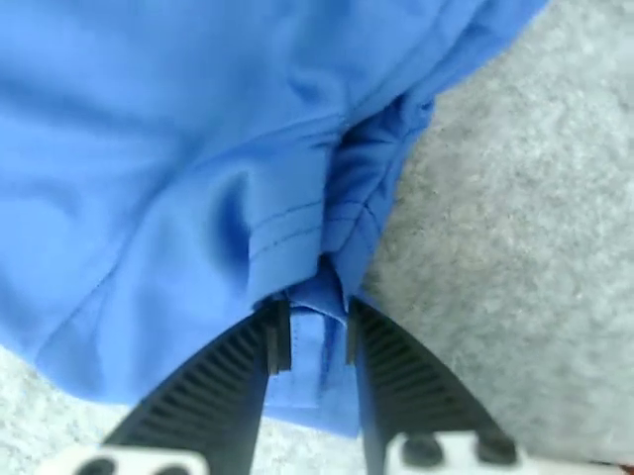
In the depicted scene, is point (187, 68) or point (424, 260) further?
point (424, 260)

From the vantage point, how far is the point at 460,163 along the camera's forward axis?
5.82 inches

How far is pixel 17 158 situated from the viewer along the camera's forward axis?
14.3 centimetres

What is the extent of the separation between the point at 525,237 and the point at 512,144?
0.031 metres

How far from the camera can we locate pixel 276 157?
0.133 m

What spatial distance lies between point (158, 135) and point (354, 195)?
63 millimetres

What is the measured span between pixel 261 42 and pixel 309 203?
49 mm

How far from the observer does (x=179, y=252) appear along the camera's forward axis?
5.61 inches

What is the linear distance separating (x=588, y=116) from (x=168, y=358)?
15.8 centimetres

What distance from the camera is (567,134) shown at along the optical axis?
0.143 m

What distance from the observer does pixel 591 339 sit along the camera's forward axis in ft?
0.517

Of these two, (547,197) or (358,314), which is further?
(547,197)

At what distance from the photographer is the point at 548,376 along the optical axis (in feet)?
0.531

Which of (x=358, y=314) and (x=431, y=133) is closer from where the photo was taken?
(x=358, y=314)

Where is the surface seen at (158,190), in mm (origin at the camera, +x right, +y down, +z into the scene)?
(-50, -15, 142)

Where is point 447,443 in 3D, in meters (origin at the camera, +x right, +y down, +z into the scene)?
(0.023, 0.035, 0.077)

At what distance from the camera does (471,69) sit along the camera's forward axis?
13.6 cm

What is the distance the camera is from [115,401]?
0.519ft

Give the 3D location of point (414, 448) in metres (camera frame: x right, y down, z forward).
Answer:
(0.017, 0.035, 0.075)

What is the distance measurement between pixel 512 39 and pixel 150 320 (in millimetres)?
144

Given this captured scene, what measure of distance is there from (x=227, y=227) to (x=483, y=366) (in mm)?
105
